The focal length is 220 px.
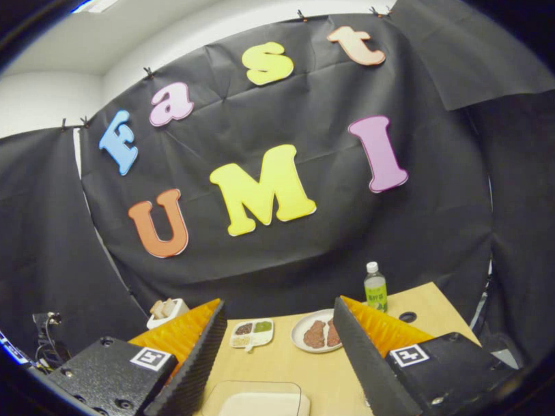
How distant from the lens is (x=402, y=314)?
1.764 feet

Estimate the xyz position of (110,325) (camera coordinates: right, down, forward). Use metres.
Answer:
(-0.893, 0.696, 0.749)

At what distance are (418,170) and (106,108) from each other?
5.660 ft

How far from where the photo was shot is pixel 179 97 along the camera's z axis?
2.838 feet

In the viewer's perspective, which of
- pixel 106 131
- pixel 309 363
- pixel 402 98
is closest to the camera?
pixel 309 363

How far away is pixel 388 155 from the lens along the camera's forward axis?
0.778 m

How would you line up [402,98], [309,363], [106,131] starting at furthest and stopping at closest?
1. [106,131]
2. [402,98]
3. [309,363]

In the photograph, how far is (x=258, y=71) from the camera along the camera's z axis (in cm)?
83.3

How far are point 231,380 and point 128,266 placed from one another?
88.2cm

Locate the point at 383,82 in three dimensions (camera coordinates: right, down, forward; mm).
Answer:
(466, -635, 738)

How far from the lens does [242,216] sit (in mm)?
903

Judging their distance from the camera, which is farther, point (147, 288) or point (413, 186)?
point (147, 288)

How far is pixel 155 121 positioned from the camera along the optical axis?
87.9 centimetres

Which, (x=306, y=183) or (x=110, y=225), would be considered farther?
(x=110, y=225)

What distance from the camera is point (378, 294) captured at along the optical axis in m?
0.555

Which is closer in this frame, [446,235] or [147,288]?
[446,235]

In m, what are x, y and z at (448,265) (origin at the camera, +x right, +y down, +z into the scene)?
(0.778, 0.286, 0.749)

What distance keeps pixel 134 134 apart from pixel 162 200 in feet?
1.504

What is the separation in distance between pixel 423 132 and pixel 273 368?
1123 mm

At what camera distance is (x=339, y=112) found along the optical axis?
0.803 m

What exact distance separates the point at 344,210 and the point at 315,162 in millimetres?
239

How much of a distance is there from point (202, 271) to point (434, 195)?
1.080 meters

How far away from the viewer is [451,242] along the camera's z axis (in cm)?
73.6
